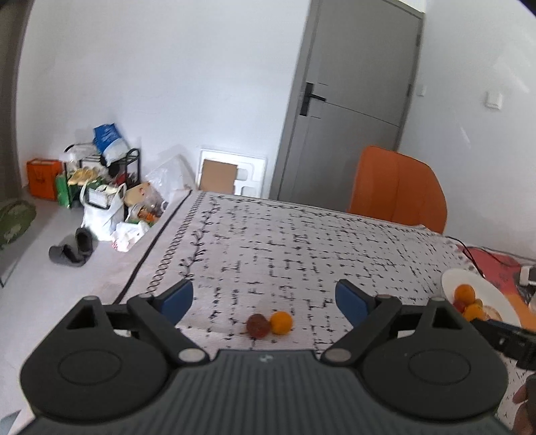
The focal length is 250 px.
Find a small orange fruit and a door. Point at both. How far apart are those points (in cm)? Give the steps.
Small orange fruit: pixel (280, 322), depth ≈ 24.2 cm
Door: pixel (352, 100), depth ≈ 151.6 cm
Offset in the image plane ≈ 112.1 cm
Depth offset = 151.6 - 24.2 = 127.4 cm
Total distance = √(offset in the image plane² + depth offset²) = √(112.1² + 127.4²) = 169.7 cm
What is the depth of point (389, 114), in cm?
155.5
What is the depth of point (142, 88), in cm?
142.5
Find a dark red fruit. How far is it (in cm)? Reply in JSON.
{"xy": [257, 325], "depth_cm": 23.2}
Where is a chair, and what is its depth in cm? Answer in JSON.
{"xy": [399, 187], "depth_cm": 84.4}
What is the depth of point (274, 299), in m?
0.286
